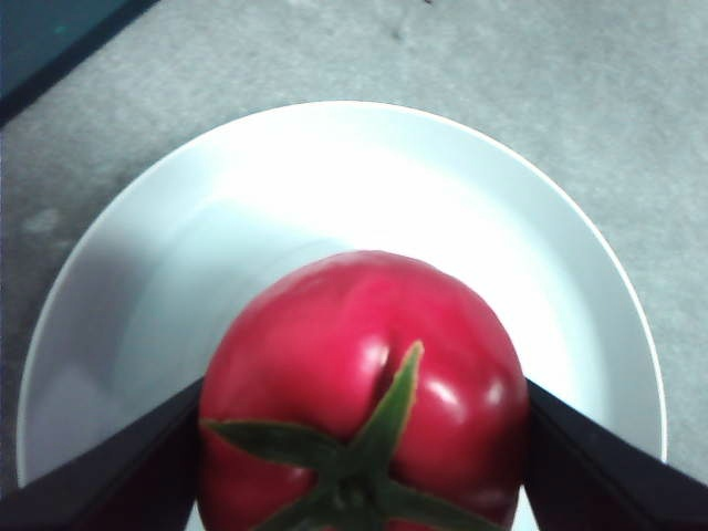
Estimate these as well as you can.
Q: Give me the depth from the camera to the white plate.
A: 15.5 centimeters
